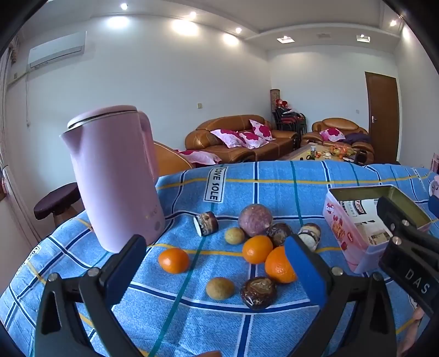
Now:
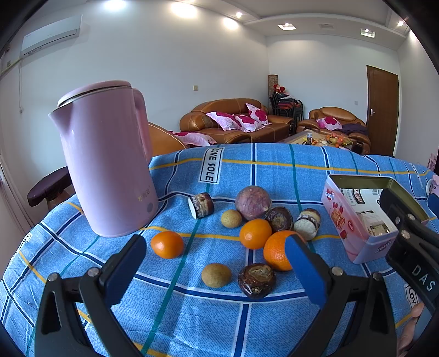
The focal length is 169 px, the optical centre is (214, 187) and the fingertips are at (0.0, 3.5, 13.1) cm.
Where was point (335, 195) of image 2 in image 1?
[335, 208]
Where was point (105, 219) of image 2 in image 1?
[114, 236]
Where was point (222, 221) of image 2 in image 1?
[226, 238]
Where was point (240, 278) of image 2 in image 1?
[242, 291]
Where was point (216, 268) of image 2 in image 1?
[219, 281]
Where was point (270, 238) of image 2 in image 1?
[271, 253]
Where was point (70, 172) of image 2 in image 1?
[80, 191]
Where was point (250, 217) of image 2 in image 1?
[252, 234]
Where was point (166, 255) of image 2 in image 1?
[173, 270]
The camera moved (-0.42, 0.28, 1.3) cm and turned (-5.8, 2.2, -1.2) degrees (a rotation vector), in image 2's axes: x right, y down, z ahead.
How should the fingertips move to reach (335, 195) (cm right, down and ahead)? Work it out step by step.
Same point in image 1: (335, 208)
Lens distortion: significant, but it mostly cancels in the depth
Corrected for the turn = (335, 208) rotated by (5.8, -2.2, 1.2) degrees = (324, 193)
Disparity in x = 324 - 335 = -11 px
Pixels from centre = 324 - 214 = 110 px
Depth = (focal length * move right - pixels from centre * move ahead) / disparity = (169 * (-0.42) - 110 * 1.3) / (-11) = (-70.98 - 143) / (-11) = -213.98 / (-11) = 19.5 cm
Right of the camera: about 17.2 cm
Down from the camera: about 1.1 cm
From the fingertips = (right, down, depth) - fingertips = (17.2, 1.1, 19.5) - (0.0, 3.5, 13.1) = (17.2, -2.4, 6.4) cm
Would the fingertips close on that exact spot? no
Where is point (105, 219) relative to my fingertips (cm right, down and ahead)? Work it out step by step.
Same point in image 1: (114, 236)
Lens distortion: too large to triangulate
Depth by eye: about 20.0 cm
Right of the camera: about -15.6 cm
Down from the camera: about 4.5 cm
From the fingertips = (right, down, depth) - fingertips = (-15.6, 4.5, 20.0) - (0.0, 3.5, 13.1) = (-15.6, 1.0, 6.9) cm
Would the fingertips close on that exact spot? no
